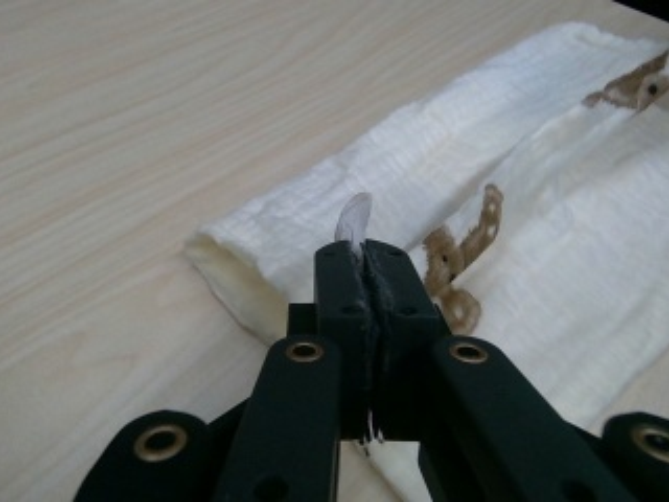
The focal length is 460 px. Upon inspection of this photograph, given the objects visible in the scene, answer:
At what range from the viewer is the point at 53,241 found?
193 mm

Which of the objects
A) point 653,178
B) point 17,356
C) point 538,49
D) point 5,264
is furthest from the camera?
point 538,49

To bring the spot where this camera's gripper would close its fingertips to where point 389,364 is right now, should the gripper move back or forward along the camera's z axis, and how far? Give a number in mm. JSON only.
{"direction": "back", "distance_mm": 33}

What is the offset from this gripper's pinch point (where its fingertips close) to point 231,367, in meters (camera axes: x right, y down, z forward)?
(-0.044, 0.035, 0.053)

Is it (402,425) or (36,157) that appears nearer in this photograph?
(402,425)

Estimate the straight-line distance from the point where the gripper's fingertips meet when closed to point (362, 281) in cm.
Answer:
0.9

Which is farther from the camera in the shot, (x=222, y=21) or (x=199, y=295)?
(x=222, y=21)

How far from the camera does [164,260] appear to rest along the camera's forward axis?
0.19 meters

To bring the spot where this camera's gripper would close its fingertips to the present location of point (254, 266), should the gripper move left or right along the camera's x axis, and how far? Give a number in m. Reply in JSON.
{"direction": "left", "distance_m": 0.038}

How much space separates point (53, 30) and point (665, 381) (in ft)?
1.27

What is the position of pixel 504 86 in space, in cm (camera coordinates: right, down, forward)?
(10.3, -10.0, 27.9)

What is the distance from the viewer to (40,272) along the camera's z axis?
0.599ft

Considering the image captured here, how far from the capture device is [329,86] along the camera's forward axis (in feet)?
0.91

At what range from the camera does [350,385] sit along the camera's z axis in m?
0.08

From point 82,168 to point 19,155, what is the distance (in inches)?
1.34

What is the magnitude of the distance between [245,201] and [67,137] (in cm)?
10.5

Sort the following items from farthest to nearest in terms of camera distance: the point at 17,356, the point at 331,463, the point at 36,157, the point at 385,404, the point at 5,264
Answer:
1. the point at 36,157
2. the point at 5,264
3. the point at 17,356
4. the point at 385,404
5. the point at 331,463

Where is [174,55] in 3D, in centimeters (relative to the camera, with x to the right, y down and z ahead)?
(-10.2, -12.5, 28.5)

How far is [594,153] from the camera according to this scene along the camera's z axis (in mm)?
261

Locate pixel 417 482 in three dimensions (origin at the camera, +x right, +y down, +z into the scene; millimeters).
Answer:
(27, 76, 149)

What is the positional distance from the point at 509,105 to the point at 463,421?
0.25 metres

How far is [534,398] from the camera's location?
0.205 feet

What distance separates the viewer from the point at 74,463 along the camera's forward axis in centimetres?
14.3

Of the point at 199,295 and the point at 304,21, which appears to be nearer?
the point at 199,295

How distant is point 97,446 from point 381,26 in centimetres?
31.4

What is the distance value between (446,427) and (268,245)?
127 mm

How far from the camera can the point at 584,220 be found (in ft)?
0.75
